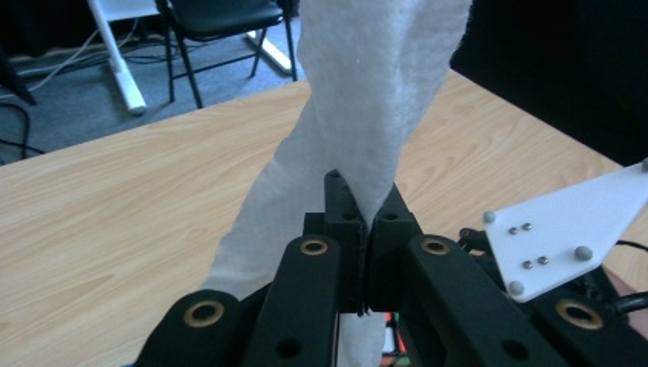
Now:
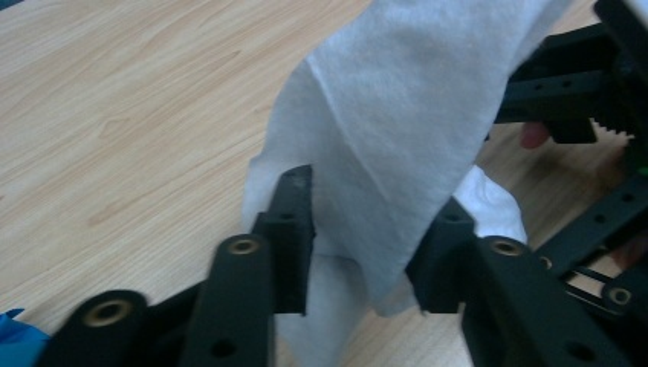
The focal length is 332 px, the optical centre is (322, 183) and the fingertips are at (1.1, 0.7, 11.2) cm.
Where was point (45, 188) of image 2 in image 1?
[144, 273]
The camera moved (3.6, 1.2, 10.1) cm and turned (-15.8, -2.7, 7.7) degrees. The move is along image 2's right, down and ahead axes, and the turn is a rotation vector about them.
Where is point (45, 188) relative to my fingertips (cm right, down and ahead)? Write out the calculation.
Same point in image 1: (144, 273)
Lens distortion: small
Corrected for the turn = (144, 273) rotated by (15.8, 2.7, -7.7) degrees = (177, 199)
Parallax in x = 177 - 45 = 132 px
Pixels from centre = 177 - 322 = -145 px
Depth = (focal length · move right - pixels from centre · move ahead) / parallax = (332 · 3.6 - (-145) · 10.1) / 132 = (1195.2 - (-1464.5)) / 132 = 2659.7 / 132 = 20.1 cm
Right of the camera ≈ -17.0 cm
Down from the camera ≈ 0.4 cm
Offset = (right, down, depth) - fingertips = (-17.0, 0.4, 20.1) - (1.1, 0.7, 11.2) = (-18.1, -0.3, 8.9) cm
Between the fingers? no
